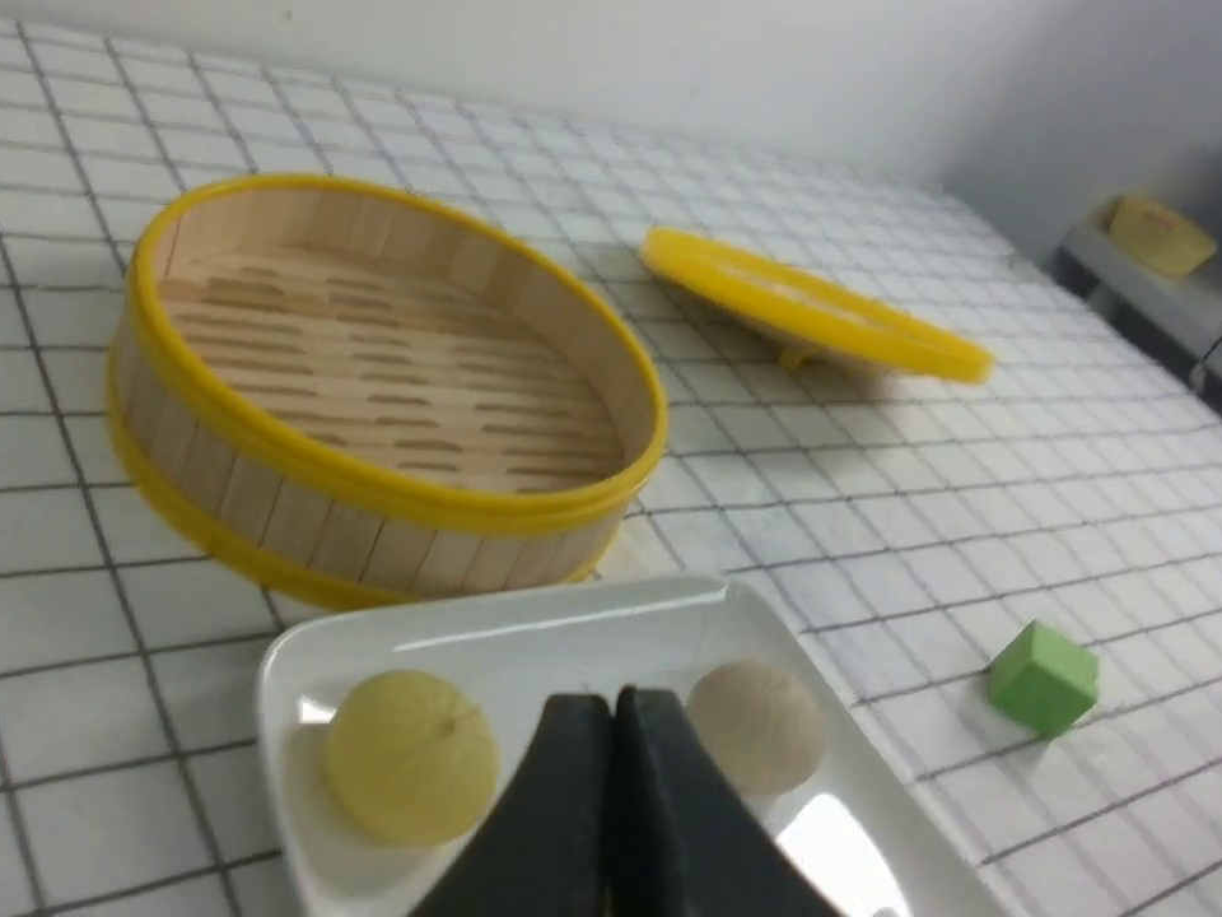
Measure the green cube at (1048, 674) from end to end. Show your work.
Physical size ≈ 4.3 cm
Edges: (1019, 721), (1070, 640)
Apparent size = sqrt((1070 - 1019)^2 + (721 - 640)^2) = 96 px
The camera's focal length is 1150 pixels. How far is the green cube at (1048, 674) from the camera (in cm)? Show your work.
Distance = focal length * physical size / apparent size = 1150 * 4.3 / 96 = 51.5 cm
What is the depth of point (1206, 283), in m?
1.328
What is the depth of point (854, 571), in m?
0.572
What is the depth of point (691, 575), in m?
0.479
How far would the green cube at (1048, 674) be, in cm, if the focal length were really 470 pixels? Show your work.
Distance = focal length * physical size / apparent size = 470 * 4.3 / 96 = 21.1 cm
